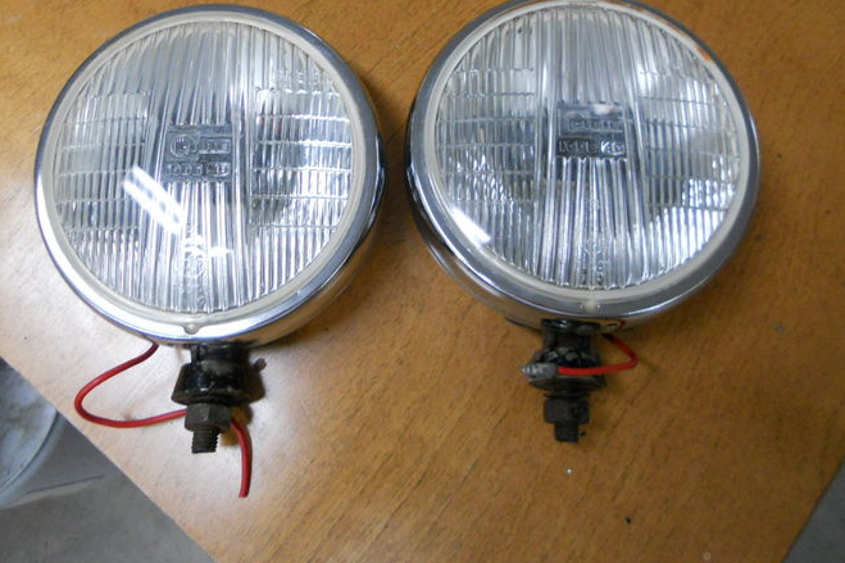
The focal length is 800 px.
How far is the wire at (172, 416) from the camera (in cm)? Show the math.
Opposite edges: (77, 392), (252, 478)
Real span ≈ 9.4 cm
Apparent span = √((252 - 77)² + (478 - 392)²) = 195 px
Depth = focal length × real span / apparent span = 800 × 9.4 / 195 = 38.6 cm
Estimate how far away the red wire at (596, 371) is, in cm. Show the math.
Opposite edges: (557, 372), (635, 352)
Real span ≈ 3.6 cm
Apparent span = √((635 - 557)² + (372 - 352)²) = 81 px
Depth = focal length × real span / apparent span = 800 × 3.6 / 81 = 35.6 cm
